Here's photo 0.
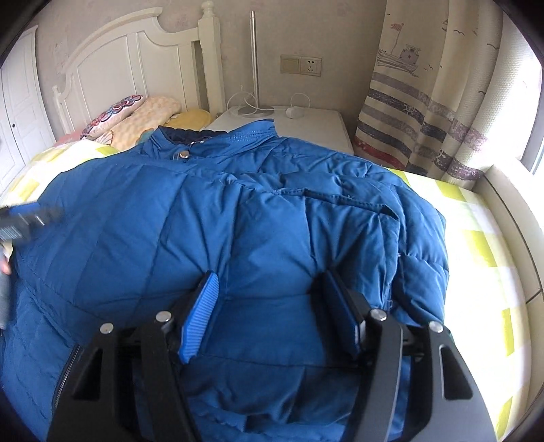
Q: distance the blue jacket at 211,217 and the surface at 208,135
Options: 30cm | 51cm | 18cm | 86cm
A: 18cm
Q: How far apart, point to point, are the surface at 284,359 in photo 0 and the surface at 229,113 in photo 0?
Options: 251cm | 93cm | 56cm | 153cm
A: 93cm
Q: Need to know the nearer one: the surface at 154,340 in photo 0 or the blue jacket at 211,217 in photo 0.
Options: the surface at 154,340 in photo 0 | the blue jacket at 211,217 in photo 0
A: the surface at 154,340 in photo 0
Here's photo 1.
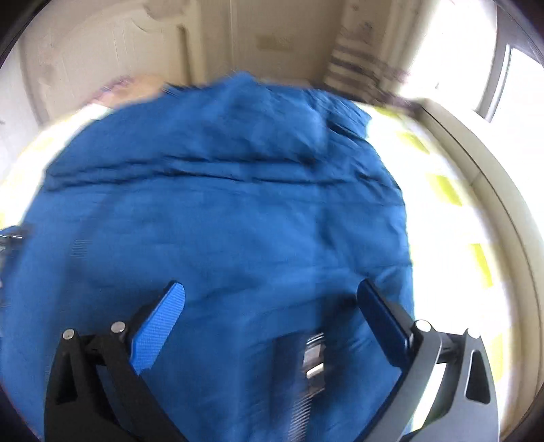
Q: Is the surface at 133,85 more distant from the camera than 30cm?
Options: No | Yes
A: Yes
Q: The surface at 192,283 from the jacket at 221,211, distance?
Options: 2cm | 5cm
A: 5cm
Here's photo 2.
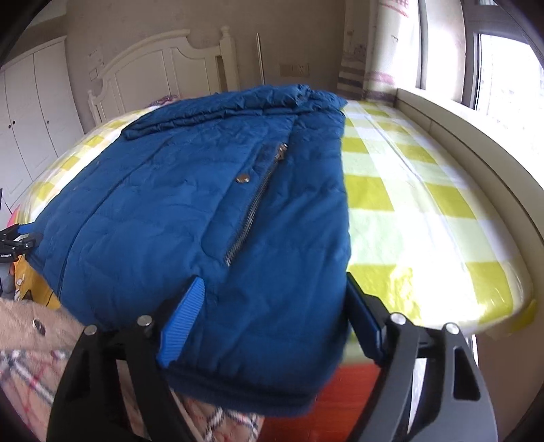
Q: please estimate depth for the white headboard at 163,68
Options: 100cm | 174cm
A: 100cm
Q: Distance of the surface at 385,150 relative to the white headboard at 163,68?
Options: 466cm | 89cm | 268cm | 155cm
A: 155cm
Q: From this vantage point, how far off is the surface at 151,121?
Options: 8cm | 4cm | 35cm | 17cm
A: 35cm
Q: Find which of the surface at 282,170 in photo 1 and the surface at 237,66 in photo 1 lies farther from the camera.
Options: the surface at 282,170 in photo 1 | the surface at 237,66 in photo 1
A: the surface at 237,66 in photo 1
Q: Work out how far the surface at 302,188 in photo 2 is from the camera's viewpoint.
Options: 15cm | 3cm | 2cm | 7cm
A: 15cm
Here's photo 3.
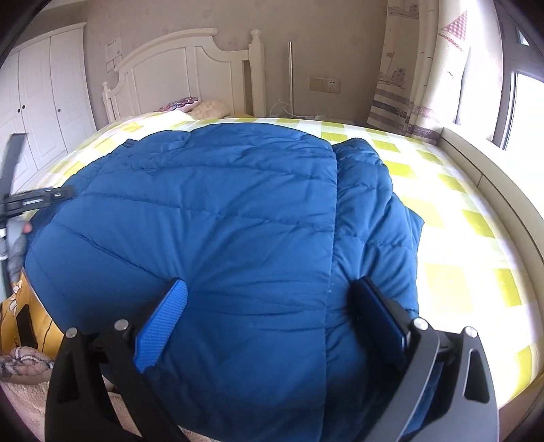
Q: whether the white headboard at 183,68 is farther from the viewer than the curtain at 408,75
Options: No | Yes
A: Yes
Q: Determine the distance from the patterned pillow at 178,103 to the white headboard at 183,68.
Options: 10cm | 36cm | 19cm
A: 36cm
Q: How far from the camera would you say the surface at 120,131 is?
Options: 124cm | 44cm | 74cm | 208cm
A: 44cm
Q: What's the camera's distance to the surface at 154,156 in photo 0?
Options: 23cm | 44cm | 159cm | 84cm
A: 23cm
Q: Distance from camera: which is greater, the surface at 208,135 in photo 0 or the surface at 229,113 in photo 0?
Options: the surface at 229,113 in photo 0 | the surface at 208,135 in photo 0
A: the surface at 229,113 in photo 0
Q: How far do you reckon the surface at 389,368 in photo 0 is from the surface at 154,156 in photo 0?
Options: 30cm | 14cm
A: 30cm
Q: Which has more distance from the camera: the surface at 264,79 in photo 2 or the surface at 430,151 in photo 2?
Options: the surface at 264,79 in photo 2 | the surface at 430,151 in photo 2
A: the surface at 264,79 in photo 2
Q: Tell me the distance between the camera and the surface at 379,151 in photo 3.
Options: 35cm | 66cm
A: 35cm
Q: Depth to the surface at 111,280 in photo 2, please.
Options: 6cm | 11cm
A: 11cm
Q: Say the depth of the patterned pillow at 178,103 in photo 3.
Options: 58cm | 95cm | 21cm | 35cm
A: 95cm
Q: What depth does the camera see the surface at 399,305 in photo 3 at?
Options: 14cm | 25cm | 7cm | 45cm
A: 7cm
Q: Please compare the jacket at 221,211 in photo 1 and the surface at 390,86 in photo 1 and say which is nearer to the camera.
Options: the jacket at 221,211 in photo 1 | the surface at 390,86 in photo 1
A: the jacket at 221,211 in photo 1
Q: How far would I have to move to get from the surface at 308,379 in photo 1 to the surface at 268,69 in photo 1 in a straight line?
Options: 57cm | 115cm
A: 115cm
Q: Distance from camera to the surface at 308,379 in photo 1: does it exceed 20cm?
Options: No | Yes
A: No
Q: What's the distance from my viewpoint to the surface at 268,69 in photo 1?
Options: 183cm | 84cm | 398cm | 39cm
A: 84cm
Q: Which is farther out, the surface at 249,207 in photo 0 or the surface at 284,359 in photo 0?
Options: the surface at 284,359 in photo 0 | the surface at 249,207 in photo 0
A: the surface at 249,207 in photo 0
